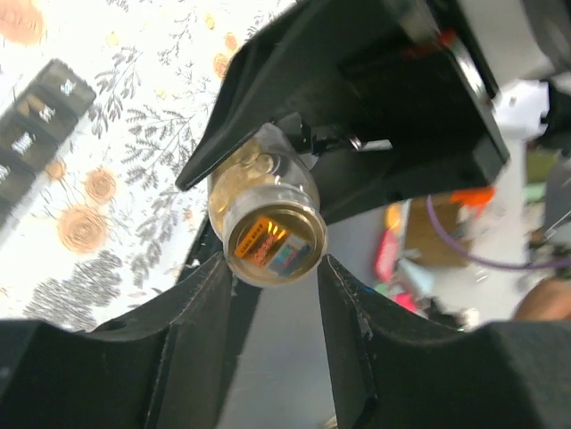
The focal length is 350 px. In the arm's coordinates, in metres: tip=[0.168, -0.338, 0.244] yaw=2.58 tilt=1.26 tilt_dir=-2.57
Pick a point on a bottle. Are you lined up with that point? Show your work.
Bottle: pixel (268, 223)
Going straight down, the gripper lands at: (61, 266)
Offset right in the image ≈ -0.022 m (measured parallel to the ground, though from here the point appears right of the landing spot)
Offset up in the image ≈ 0.012 m
Image right, in the arm's axes = (cos(yaw), sin(yaw)) = (cos(2.58), sin(2.58)) = (-0.846, 0.533)
Image up, in the arm's axes = (-sin(yaw), cos(yaw)) = (-0.533, -0.846)
Move = offset right × image right + offset up × image up = -0.022 × (-0.846, 0.533) + 0.012 × (-0.533, -0.846) = (0.012, -0.022) m
Target = tip + move = (0.168, -0.338) + (0.012, -0.022) = (0.180, -0.360) m
Length of the move = √(0.012² + (-0.022)²) = 0.025 m
Lined up (within 0.02 m)? 0.025 ≥ 0.02, so no
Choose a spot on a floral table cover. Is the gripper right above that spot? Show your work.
Floral table cover: pixel (95, 241)
Going straight down, the gripper lands at: (61, 266)
Offset right in the image ≈ 0.025 m
Offset up in the image ≈ 0.023 m
Image right, in the arm's axes = (cos(yaw), sin(yaw)) = (cos(2.58), sin(2.58)) = (-0.846, 0.533)
Image up, in the arm's axes = (-sin(yaw), cos(yaw)) = (-0.533, -0.846)
Move = offset right × image right + offset up × image up = 0.025 × (-0.846, 0.533) + 0.023 × (-0.533, -0.846) = (-0.033, -0.006) m
Target = tip + move = (0.168, -0.338) + (-0.033, -0.006) = (0.135, -0.344) m
Length of the move = √((-0.033)² + (-0.006)²) = 0.034 m
Lined up (within 0.02 m)? 0.034 ≥ 0.02, so no
